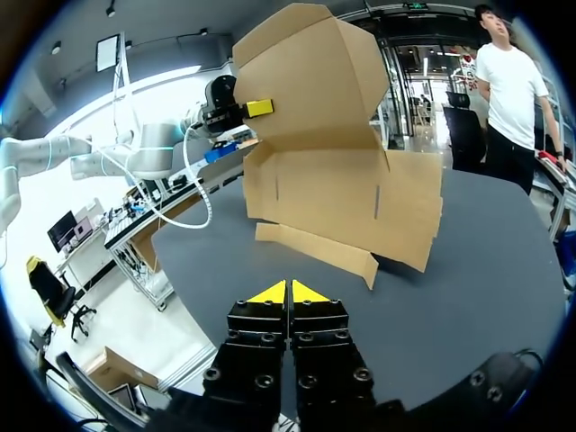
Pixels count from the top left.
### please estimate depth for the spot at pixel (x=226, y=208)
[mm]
The camera is 608 millimetres from the spot at pixel (x=226, y=208).

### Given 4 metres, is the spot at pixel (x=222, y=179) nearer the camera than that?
Yes.

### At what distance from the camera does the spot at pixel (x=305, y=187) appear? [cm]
That's 30.2 centimetres.

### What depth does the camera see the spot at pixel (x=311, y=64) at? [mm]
It's about 171 millimetres away.

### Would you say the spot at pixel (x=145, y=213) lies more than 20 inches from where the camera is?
Yes.

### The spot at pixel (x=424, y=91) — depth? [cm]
355.0 centimetres.

